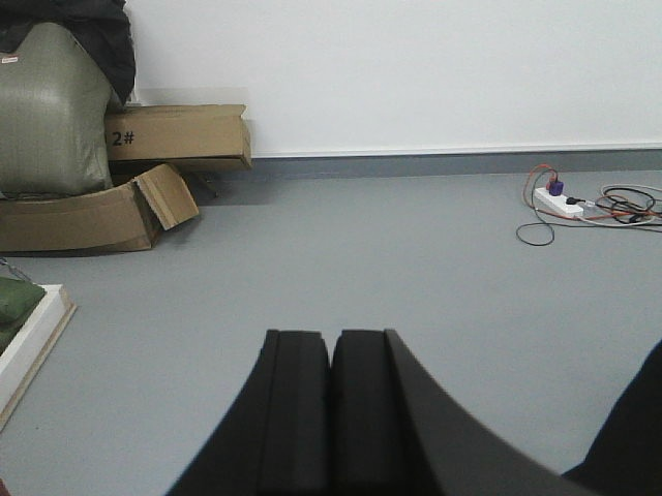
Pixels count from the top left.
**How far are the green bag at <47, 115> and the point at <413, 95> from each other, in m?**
~1.32 meters

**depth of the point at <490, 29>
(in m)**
About 1.94 meters from the camera.

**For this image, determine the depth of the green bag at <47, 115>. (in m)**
About 1.60 meters.

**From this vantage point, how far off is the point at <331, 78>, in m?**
Estimated at 2.04 meters.

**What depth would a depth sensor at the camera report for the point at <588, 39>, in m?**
I'd estimate 1.97 meters.

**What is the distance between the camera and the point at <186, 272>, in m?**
About 1.70 meters from the camera.

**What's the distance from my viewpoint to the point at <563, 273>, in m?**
About 1.66 meters from the camera.

